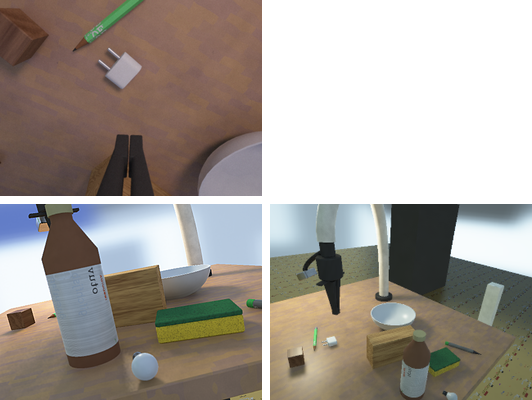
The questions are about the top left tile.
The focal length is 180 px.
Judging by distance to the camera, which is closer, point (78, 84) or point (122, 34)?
point (122, 34)

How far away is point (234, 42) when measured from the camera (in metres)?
0.217

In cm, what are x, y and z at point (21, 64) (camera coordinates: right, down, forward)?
(-14.2, -4.3, 23.2)

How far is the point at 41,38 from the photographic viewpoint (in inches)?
7.76

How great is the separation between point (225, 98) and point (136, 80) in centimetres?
12.8

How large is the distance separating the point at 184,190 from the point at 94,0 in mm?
346

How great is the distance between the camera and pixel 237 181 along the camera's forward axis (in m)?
0.315

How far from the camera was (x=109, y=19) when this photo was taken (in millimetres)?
197

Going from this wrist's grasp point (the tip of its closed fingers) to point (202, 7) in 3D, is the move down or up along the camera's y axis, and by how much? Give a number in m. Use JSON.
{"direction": "up", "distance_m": 0.137}

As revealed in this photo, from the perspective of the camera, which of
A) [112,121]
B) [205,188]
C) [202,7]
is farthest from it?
[205,188]

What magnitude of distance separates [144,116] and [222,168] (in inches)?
6.68

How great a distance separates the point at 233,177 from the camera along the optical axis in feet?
1.027

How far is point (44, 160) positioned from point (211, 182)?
28.8 cm

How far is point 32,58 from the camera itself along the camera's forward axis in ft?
0.746

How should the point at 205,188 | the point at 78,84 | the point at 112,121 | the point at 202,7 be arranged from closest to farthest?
the point at 202,7 → the point at 78,84 → the point at 112,121 → the point at 205,188

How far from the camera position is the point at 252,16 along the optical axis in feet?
0.668

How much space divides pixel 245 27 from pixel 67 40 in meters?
0.213

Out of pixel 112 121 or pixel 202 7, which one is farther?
pixel 112 121

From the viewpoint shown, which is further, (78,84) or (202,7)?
(78,84)

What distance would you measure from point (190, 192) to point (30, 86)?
333 millimetres

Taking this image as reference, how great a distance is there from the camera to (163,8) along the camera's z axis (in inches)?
7.90

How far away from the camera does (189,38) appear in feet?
0.704

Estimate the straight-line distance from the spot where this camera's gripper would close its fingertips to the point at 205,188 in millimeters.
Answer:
232

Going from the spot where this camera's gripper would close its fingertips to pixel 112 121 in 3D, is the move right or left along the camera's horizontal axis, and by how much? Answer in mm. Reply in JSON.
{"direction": "left", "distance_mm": 28}

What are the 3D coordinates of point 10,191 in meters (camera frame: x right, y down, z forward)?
(-0.232, 0.180, 0.343)

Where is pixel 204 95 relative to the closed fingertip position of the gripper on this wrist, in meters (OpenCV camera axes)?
(0.104, -0.038, 0.115)

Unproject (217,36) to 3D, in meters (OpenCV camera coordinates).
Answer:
(0.104, -0.074, 0.213)
